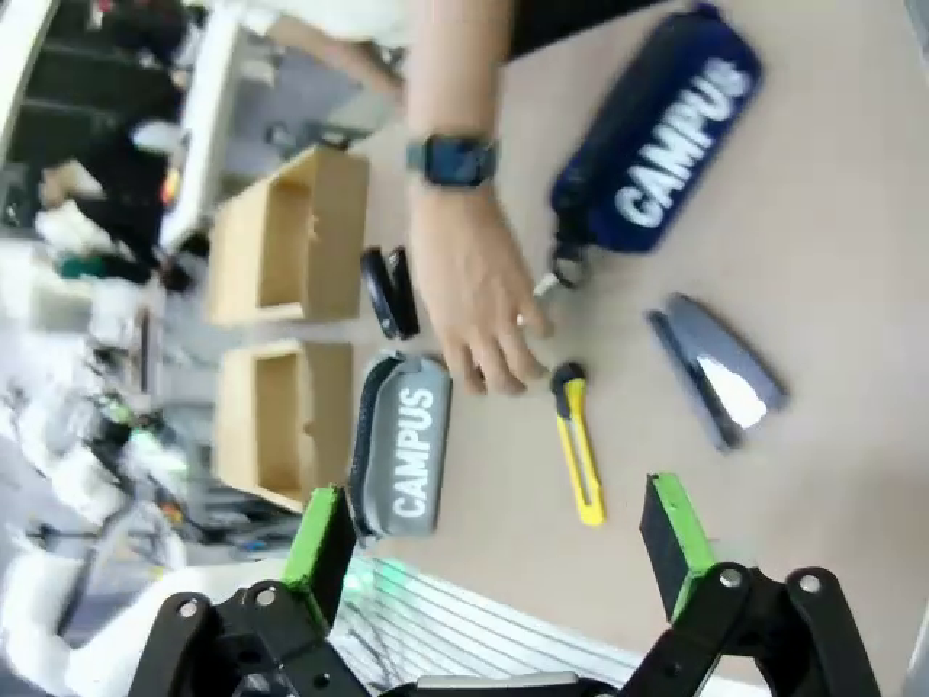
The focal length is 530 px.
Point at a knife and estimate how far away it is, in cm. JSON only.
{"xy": [579, 452], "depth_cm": 46.1}
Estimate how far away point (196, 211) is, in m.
1.675
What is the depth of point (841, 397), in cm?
29.8
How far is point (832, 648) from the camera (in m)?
0.074
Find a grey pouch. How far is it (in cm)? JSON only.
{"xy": [402, 443], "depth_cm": 58.8}
